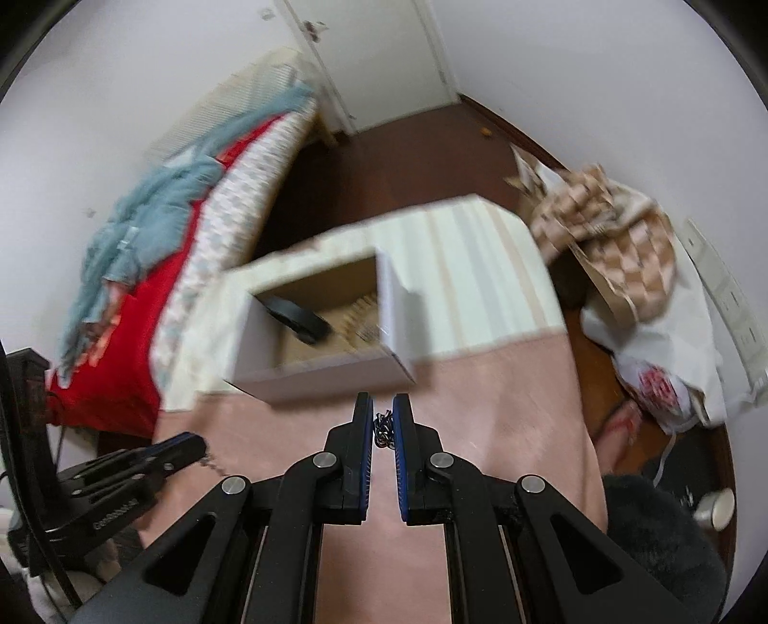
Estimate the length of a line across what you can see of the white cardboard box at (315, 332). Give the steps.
Actual span ≈ 13.3 cm
Edge pixels: (310, 274), (322, 396)
Span in pixels = √((322 − 310)² + (396 − 274)²) = 123 px
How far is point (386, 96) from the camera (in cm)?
170.1
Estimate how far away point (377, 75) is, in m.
1.55
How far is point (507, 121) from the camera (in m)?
1.21
